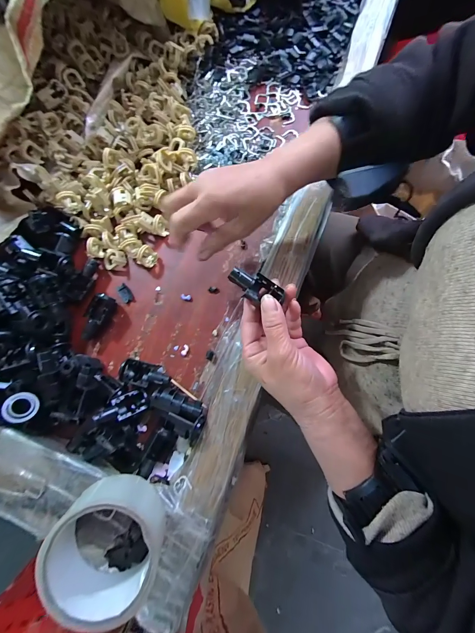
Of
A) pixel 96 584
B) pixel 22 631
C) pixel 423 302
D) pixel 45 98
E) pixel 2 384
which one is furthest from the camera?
pixel 22 631

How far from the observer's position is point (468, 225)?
162 mm

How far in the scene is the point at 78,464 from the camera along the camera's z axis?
0.275m

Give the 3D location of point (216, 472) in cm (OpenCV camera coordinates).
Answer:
(-2.0, 15.1, 27.5)

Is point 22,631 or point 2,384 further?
point 22,631

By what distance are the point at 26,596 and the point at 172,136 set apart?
2.431 feet

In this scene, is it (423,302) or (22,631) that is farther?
(22,631)

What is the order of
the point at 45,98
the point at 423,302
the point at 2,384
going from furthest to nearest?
the point at 45,98 > the point at 2,384 > the point at 423,302

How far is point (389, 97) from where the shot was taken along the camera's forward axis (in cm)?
21.9

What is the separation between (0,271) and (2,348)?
8.6cm

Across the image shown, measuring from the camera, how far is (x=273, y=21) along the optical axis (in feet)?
1.295

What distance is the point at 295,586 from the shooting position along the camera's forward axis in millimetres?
907

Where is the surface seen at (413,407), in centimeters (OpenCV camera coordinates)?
(11.2, 5.8, 17.6)

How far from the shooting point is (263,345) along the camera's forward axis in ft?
0.831

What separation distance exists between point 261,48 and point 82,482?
581 millimetres

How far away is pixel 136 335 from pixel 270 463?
2.693 ft

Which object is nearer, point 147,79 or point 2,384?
point 2,384

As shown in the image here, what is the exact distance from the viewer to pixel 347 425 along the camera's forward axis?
0.730 feet

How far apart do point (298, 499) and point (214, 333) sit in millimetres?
884

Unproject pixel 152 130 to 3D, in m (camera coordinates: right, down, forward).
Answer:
(-0.109, -0.242, 0.352)

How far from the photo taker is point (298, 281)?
1.034 ft

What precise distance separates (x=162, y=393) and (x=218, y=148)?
308 mm

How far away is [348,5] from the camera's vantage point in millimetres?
395
